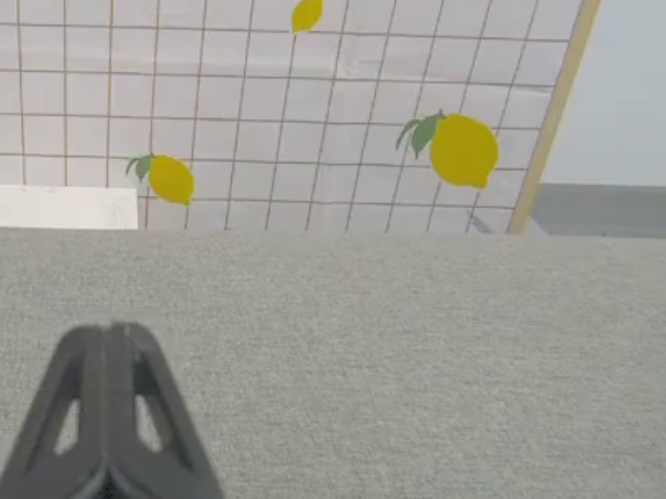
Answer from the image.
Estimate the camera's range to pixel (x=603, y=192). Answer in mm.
1238 mm
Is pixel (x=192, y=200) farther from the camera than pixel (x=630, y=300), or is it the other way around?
Pixel (x=192, y=200)
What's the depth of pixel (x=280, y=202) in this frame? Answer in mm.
942 mm
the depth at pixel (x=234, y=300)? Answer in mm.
366 mm
